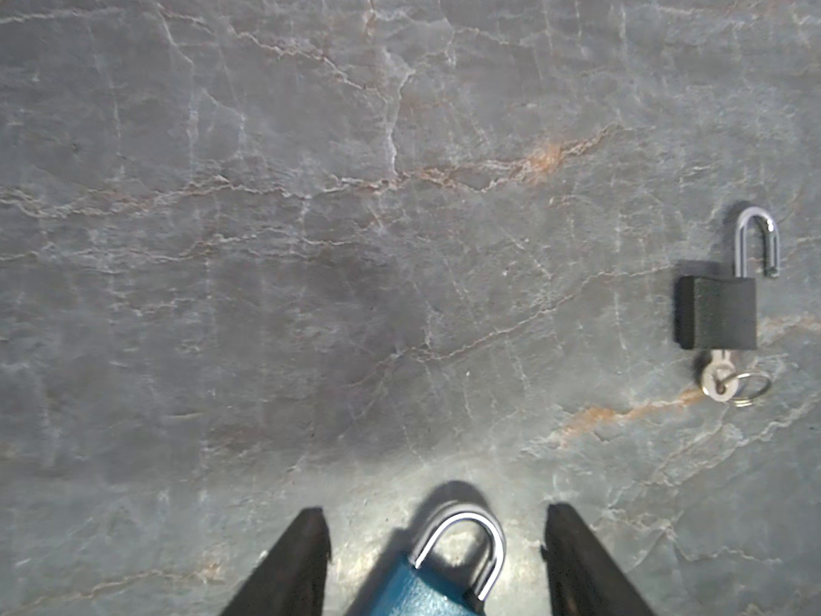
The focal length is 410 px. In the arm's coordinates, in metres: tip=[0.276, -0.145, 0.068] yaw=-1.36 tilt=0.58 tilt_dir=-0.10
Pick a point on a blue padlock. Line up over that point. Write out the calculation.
Blue padlock: at (416, 615)
Going straight down, the gripper lands at: (394, 463)
Error right in the image ≈ 0.005 m
Error up in the image ≈ -0.043 m
Image right, in the arm's axes = (cos(yaw), sin(yaw)) = (cos(-1.36), sin(-1.36)) = (0.209, -0.978)
Image up, in the arm's axes = (-sin(yaw), cos(yaw)) = (0.978, 0.209)
Move = error right × image right + error up × image up = 0.005 × (0.209, -0.978) + (-0.043) × (0.978, 0.209) = (-0.041, -0.014) m
Target = tip + move = (0.276, -0.145) + (-0.041, -0.014) = (0.235, -0.159) m
Length of the move = √((-0.041)² + (-0.014)²) = 0.043 m
Lined up to begin with (within 0.02 m)? 0.043 ≥ 0.02, so no
